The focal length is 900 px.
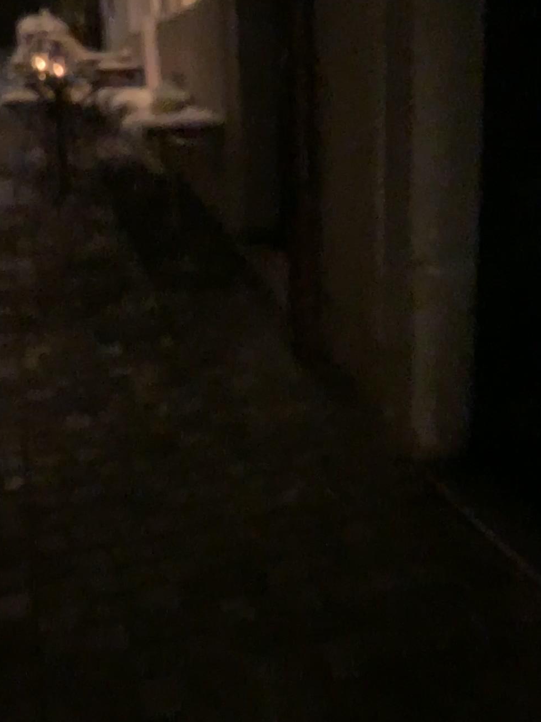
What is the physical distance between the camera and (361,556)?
83.0 inches

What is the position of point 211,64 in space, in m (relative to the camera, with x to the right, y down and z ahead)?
(-0.31, -1.53, 4.63)

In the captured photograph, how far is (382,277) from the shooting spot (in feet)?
8.06

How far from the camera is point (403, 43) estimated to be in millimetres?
2237

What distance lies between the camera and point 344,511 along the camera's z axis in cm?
229

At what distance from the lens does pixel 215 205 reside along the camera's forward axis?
4.83 metres

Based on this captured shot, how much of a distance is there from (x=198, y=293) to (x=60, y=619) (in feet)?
6.84

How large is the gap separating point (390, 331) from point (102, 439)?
913mm

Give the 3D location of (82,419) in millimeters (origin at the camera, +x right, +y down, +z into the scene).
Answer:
(-589, 182, 2791)

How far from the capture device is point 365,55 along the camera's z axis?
8.51ft

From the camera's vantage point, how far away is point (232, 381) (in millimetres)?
3019

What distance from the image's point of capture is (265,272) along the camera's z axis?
12.9 feet

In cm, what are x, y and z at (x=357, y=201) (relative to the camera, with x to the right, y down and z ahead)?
(27, -49, 275)

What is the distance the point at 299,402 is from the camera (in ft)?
9.43

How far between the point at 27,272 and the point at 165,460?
193cm
